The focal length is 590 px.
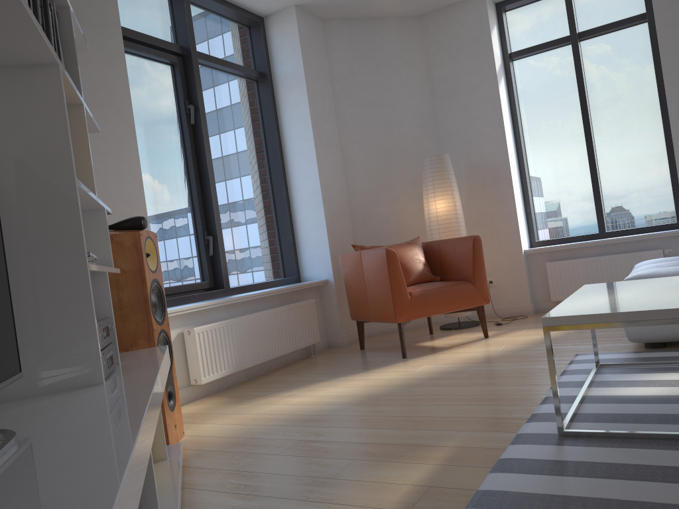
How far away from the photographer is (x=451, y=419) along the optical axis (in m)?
2.55

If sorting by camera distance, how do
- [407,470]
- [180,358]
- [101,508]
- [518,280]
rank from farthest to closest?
1. [518,280]
2. [180,358]
3. [407,470]
4. [101,508]

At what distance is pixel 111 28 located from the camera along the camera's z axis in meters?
3.35

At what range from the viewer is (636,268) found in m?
3.90

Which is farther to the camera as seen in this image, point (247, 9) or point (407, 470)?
point (247, 9)

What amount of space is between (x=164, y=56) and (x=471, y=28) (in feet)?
9.41

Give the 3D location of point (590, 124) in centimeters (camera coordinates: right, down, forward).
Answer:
(229, -118, 536)

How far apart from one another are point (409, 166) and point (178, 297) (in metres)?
2.68

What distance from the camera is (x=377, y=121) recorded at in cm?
559

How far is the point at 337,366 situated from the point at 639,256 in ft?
9.05

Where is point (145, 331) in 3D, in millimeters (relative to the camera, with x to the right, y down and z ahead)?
(-853, 337, 2586)

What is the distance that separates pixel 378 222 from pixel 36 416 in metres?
4.38

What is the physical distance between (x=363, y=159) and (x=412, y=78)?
0.95 metres

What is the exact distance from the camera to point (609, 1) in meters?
5.32

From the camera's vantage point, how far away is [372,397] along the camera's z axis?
3.14 metres

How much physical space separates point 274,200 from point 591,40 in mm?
3257

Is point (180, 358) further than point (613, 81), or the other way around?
point (613, 81)

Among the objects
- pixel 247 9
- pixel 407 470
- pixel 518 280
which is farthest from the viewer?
pixel 518 280

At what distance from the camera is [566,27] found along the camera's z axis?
5.51m

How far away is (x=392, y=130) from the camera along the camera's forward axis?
18.4 ft

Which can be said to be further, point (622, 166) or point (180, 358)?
point (622, 166)

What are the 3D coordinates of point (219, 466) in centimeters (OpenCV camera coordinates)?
(-49, 85, 237)

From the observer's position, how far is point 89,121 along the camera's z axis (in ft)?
7.56
